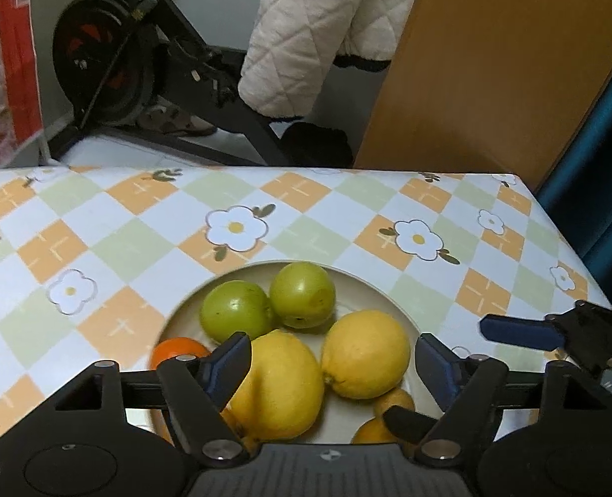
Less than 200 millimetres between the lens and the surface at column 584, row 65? No
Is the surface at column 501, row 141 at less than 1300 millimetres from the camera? Yes
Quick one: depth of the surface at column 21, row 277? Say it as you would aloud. Two hundred forty-nine millimetres
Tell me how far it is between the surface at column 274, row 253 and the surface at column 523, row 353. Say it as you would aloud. Two hundred forty-nine millimetres
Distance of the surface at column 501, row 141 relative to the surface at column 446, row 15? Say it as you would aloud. Two hundred eighteen millimetres
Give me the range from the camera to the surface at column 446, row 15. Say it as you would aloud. Four hundred seven millimetres
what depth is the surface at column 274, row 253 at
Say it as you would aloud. Three hundred twenty-two millimetres
